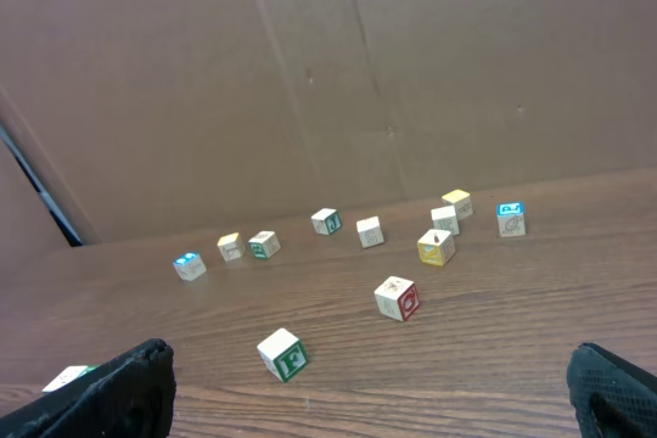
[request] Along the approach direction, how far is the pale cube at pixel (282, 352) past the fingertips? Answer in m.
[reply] Roughly 0.194m.
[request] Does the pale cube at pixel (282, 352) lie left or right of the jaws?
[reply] Left.
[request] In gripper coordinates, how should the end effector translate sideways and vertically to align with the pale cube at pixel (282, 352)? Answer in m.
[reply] 0.088m to the left and 0.181m down.
